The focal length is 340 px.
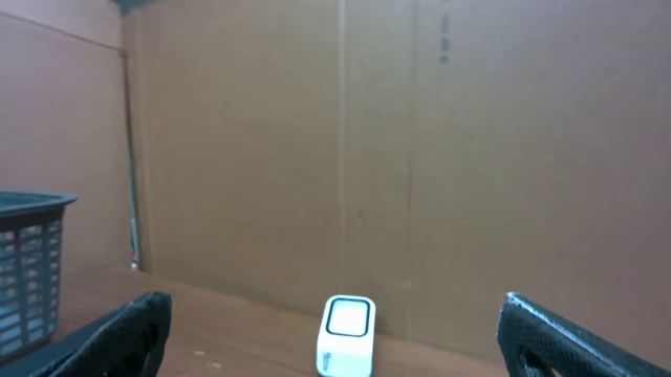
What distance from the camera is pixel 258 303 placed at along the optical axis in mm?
816

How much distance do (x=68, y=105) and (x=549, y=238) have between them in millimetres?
1169

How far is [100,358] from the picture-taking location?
68mm

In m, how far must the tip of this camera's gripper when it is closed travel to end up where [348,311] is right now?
0.546

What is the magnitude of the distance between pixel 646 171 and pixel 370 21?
19.51 inches

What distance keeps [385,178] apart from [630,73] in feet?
1.280

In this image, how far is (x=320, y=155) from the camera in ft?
2.357

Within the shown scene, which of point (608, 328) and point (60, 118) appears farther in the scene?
point (60, 118)

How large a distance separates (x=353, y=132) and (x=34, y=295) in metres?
0.630

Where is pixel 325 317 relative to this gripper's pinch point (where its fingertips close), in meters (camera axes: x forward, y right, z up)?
(0.504, -0.012, -0.196)

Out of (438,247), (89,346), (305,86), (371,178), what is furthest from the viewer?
(305,86)

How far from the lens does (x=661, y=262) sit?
474 mm

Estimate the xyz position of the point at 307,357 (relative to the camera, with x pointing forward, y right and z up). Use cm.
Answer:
(60.7, -4.4, -30.6)

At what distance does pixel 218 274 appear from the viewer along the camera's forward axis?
0.909 metres

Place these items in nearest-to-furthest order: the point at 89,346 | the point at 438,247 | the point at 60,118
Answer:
the point at 89,346 → the point at 438,247 → the point at 60,118

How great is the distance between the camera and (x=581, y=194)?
0.508 m

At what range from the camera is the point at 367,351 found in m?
0.538

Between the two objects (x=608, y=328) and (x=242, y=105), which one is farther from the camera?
(x=242, y=105)

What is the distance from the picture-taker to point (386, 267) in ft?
2.210

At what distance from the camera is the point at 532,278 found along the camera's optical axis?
552 mm

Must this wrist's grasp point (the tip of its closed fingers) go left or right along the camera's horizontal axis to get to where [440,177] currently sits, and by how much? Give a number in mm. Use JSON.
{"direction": "right", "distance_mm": 193}

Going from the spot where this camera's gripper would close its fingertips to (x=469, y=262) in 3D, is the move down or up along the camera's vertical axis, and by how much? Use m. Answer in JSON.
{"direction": "down", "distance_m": 0.098}

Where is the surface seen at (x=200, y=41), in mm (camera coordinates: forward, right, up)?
(854, -333, 369)

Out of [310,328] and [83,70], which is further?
[83,70]

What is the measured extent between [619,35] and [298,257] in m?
0.677

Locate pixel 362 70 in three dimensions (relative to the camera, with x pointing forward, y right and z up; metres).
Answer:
(0.655, 0.057, 0.225)

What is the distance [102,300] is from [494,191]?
0.920 metres
